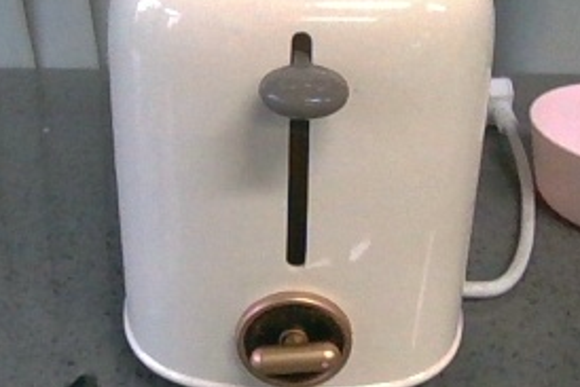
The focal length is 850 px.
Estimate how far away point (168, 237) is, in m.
0.274
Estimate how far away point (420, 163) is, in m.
0.258
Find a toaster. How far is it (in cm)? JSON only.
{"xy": [299, 81], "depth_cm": 22.1}
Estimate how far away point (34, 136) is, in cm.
52.8
